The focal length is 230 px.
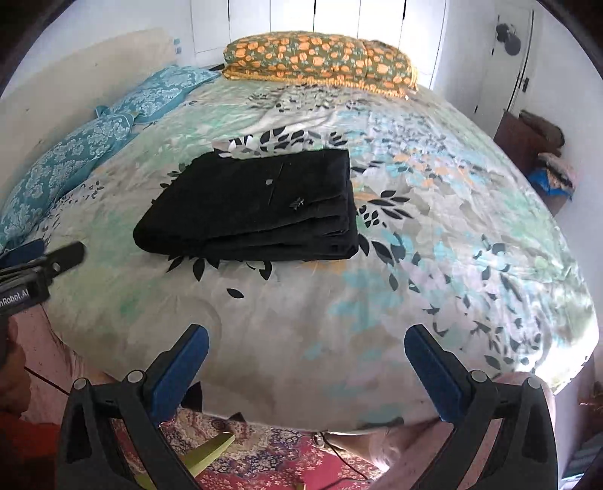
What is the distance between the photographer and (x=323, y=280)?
265 millimetres

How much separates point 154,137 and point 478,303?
0.906m

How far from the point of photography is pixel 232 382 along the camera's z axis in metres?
0.195

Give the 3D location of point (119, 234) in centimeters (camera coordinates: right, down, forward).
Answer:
(-33.6, -4.4, 31.6)

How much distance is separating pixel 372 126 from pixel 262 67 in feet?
2.308

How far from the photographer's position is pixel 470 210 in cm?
36.6

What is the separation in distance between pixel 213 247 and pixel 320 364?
0.623ft

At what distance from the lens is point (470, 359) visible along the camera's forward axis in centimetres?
20.0

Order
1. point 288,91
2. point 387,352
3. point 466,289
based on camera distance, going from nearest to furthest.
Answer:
1. point 387,352
2. point 466,289
3. point 288,91

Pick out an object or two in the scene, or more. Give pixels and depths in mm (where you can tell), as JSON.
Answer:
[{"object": "orange pillow", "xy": [320, 60]}, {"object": "pants", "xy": [256, 211], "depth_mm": 289}]

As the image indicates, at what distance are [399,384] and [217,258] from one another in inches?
10.13

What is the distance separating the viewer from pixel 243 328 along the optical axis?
0.230m

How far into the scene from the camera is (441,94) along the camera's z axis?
6.234 ft

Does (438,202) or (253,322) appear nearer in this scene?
(253,322)

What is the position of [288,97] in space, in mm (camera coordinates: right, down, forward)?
(-59, -596, 700)

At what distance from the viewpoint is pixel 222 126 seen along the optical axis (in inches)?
21.87

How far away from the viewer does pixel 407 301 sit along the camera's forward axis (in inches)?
9.62

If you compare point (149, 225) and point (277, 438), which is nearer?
point (277, 438)
